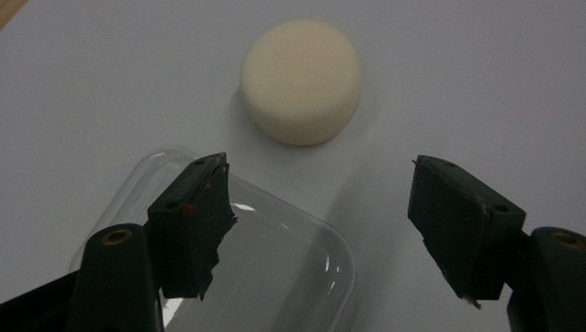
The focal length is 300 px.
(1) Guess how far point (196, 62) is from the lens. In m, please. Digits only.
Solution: 0.210
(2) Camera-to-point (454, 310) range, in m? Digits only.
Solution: 0.141
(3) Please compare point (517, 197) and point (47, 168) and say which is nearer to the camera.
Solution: point (517, 197)
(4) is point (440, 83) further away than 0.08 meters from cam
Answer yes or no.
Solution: yes
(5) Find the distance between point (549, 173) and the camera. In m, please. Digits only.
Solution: 0.154
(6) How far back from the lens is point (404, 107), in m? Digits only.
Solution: 0.177
